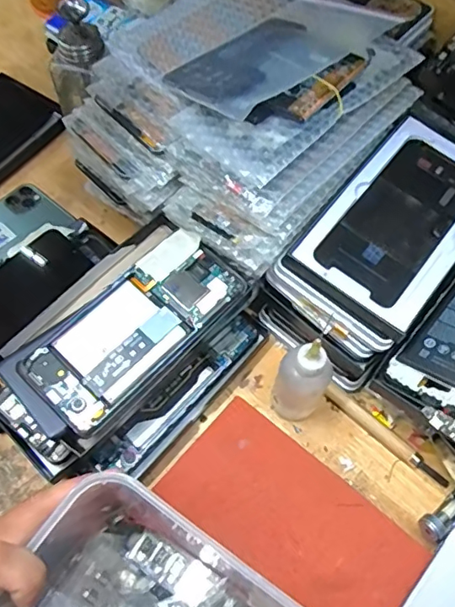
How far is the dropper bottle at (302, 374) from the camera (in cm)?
36.6
